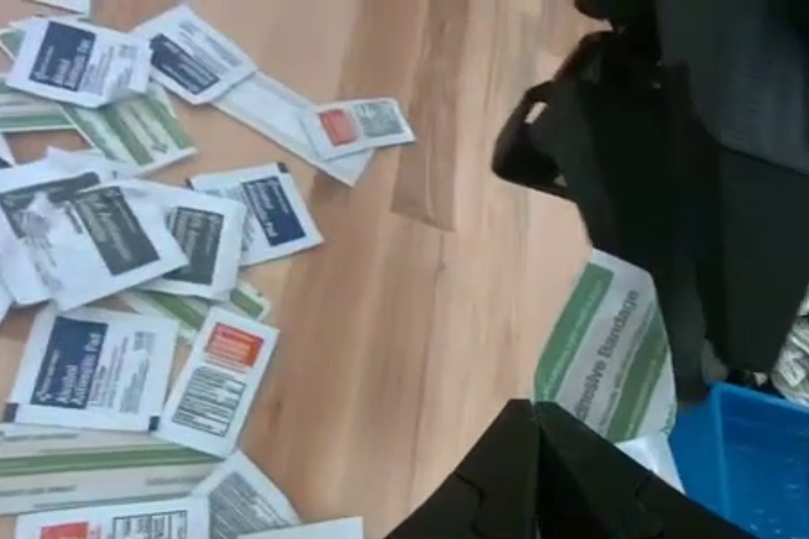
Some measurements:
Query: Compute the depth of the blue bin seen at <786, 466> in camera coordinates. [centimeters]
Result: 38.7 centimeters
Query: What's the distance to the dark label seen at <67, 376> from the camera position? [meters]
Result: 0.228 meters
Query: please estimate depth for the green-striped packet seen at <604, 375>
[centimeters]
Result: 12.1 centimeters
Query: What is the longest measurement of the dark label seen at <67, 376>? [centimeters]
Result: 3.5 centimeters
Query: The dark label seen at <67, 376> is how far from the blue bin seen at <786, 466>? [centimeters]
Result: 40.9 centimeters
